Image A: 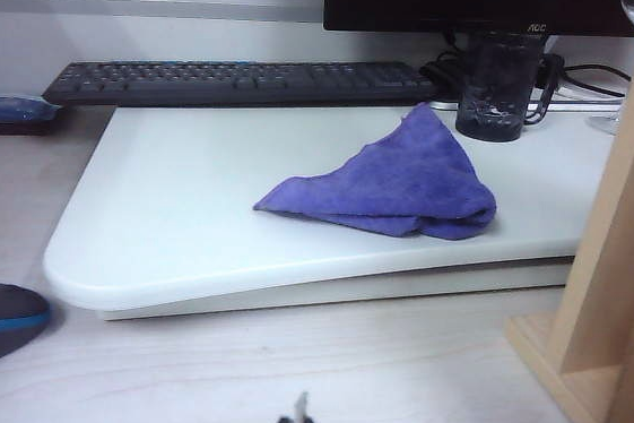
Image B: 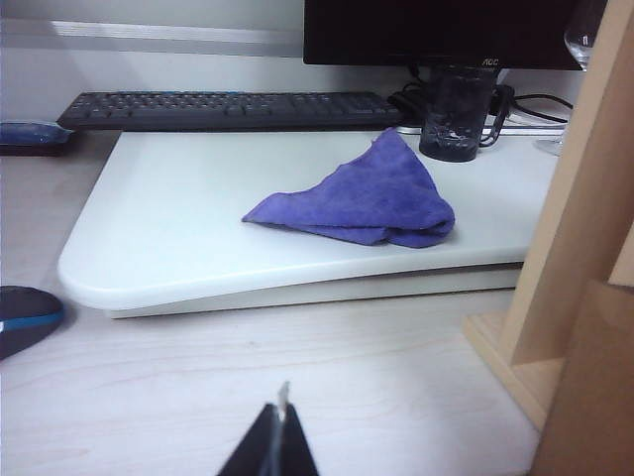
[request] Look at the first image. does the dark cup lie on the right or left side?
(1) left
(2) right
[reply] (2)
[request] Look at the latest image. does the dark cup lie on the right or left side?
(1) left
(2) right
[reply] (2)
